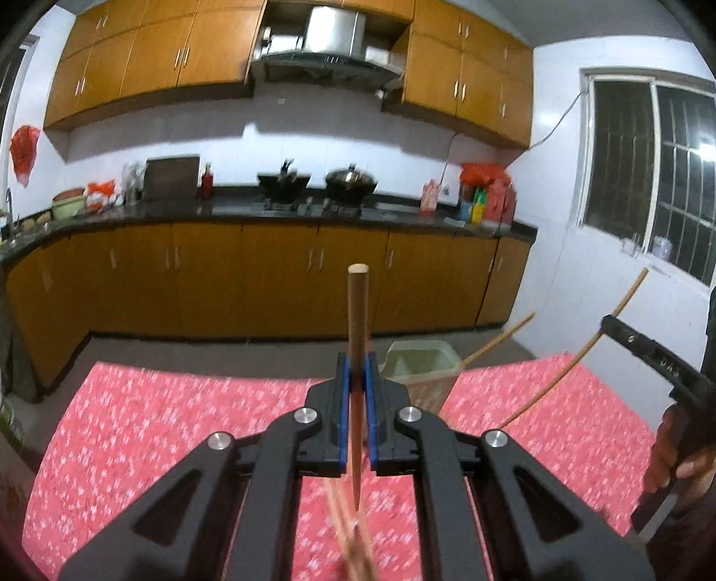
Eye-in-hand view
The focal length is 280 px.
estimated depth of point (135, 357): 1.17 m
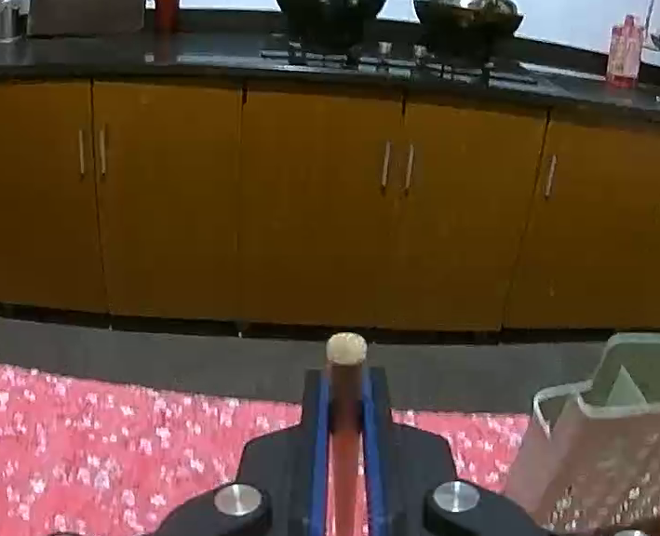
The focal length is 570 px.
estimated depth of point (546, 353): 1.63 m
